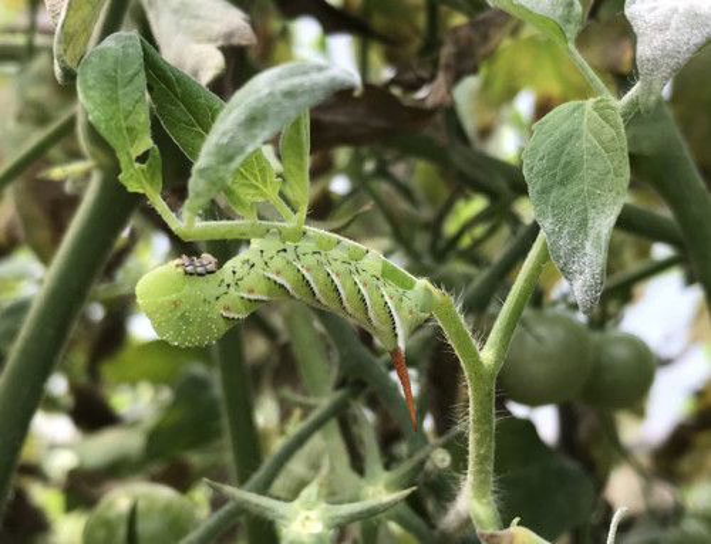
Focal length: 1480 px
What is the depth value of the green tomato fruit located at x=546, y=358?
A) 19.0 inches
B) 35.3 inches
A)
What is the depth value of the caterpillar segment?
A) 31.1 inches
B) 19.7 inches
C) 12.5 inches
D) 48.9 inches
C)
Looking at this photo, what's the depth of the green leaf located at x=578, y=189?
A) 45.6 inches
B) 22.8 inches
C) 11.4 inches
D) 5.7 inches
C)
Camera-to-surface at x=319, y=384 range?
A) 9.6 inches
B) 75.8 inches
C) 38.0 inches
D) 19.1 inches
D)
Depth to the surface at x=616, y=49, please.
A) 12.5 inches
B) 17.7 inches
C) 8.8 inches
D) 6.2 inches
B)
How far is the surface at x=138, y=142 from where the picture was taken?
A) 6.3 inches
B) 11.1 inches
B)
